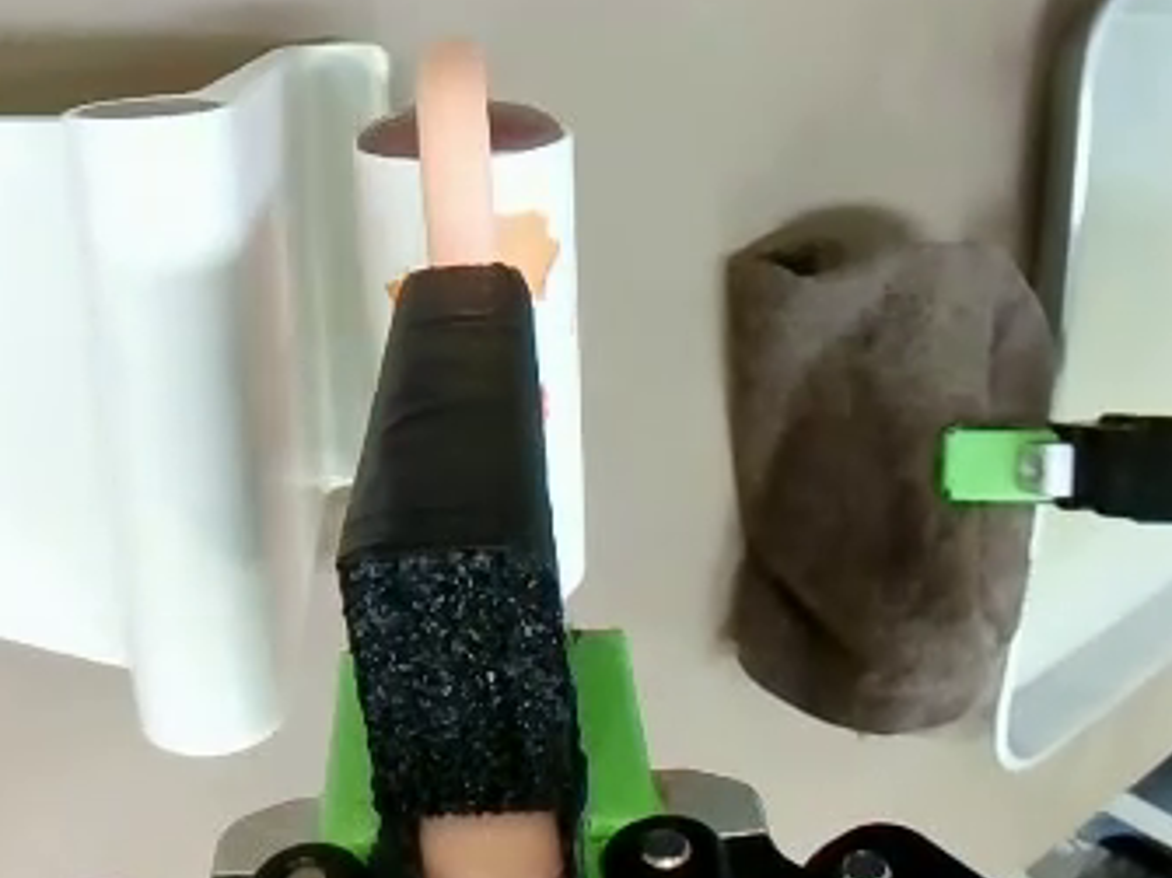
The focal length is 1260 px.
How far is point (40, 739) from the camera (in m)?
0.288
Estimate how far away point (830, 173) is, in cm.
39.0
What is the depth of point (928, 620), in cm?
38.7
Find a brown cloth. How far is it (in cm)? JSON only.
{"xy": [879, 337], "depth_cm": 37.2}
